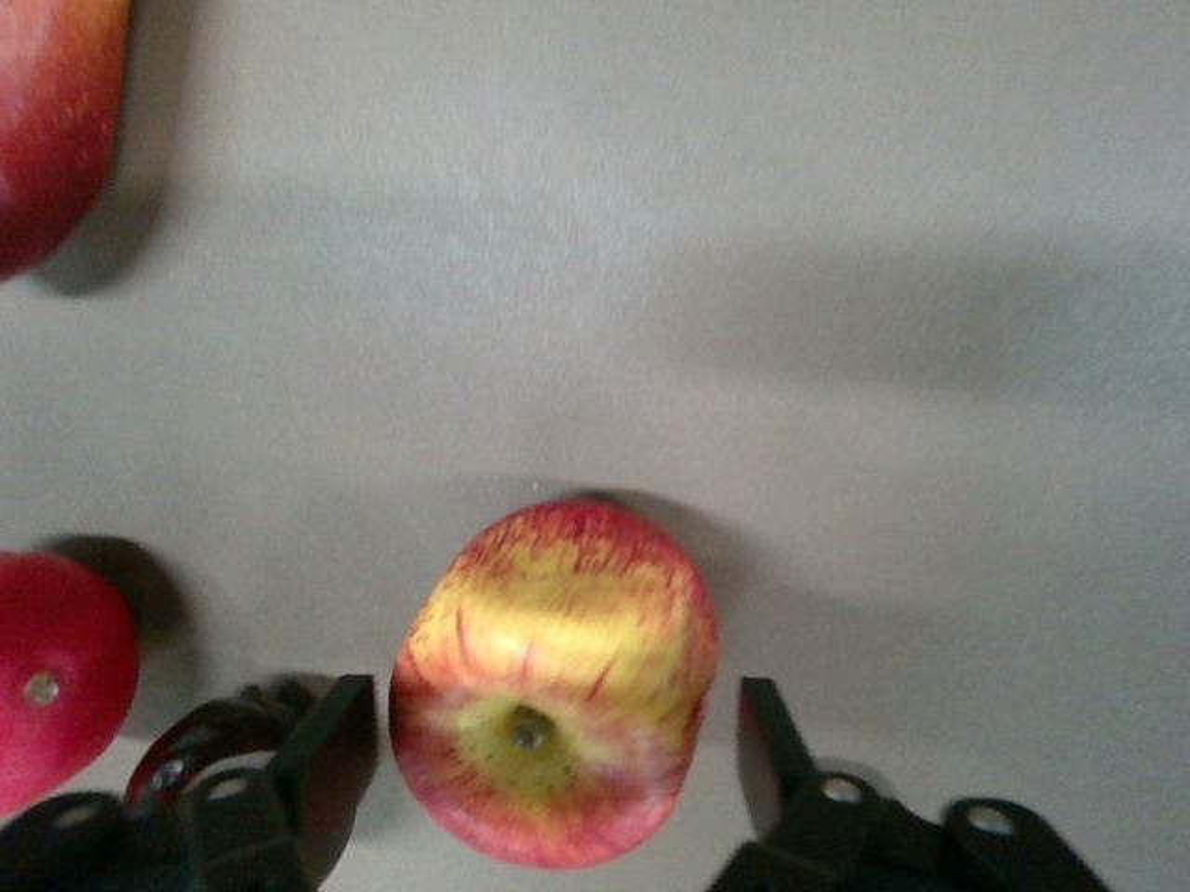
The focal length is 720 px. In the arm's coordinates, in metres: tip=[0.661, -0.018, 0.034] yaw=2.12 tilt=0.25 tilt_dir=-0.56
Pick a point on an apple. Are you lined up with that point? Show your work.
Apple: pixel (553, 677)
Spot straight below the gripper: (555, 726)
Error right in the image: about 0.007 m
Error up in the image: about 0.027 m
Image right, in the arm's axes = (cos(yaw), sin(yaw)) = (cos(2.12), sin(2.12)) = (-0.522, 0.853)
Image up, in the arm's axes = (-sin(yaw), cos(yaw)) = (-0.853, -0.522)
Move = error right * image right + error up * image up = 0.007 * (-0.522, 0.853) + 0.027 * (-0.853, -0.522) = (-0.027, -0.008) m
Goal = tip + move = (0.661, -0.018) + (-0.027, -0.008) = (0.634, -0.026) m
Length of the move = sqrt((-0.027)^2 + (-0.008)^2) = 0.028 m
Lined up (within 0.02 m)? 0.028 >= 0.02, so no
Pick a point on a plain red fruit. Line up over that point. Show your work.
Plain red fruit: pixel (47, 677)
Spot straight below the gripper: (555, 726)
Error right in the image: about -0.142 m
Error up in the image: about -0.001 m
Image right, in the arm's axes = (cos(yaw), sin(yaw)) = (cos(2.12), sin(2.12)) = (-0.522, 0.853)
Image up, in the arm's axes = (-sin(yaw), cos(yaw)) = (-0.853, -0.522)
Move = error right * image right + error up * image up = -0.142 * (-0.522, 0.853) + (-0.001) * (-0.853, -0.522) = (0.075, -0.121) m
Goal = tip + move = (0.661, -0.018) + (0.075, -0.121) = (0.736, -0.139) m
Length of the move = sqrt(0.075^2 + (-0.121)^2) = 0.142 m
Lined up to begin with (within 0.02 m)? 0.142 >= 0.02, so no
